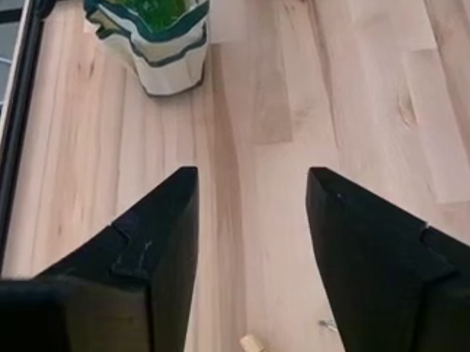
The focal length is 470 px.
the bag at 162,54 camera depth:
50 cm.
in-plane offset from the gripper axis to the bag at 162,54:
7 cm left, then 6 cm down.
